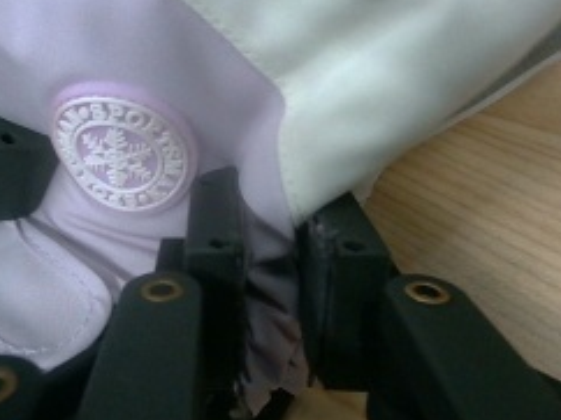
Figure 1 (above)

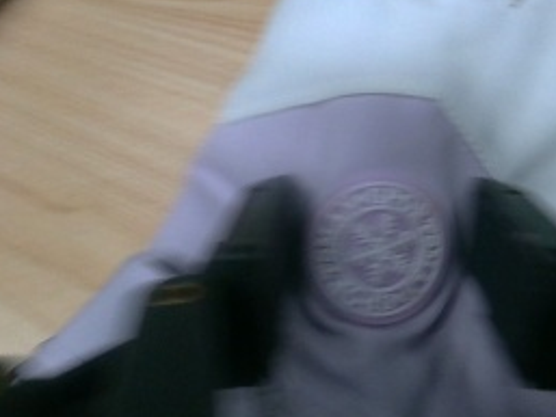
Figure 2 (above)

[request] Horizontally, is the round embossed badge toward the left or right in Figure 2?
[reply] right
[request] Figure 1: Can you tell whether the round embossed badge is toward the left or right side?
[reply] left
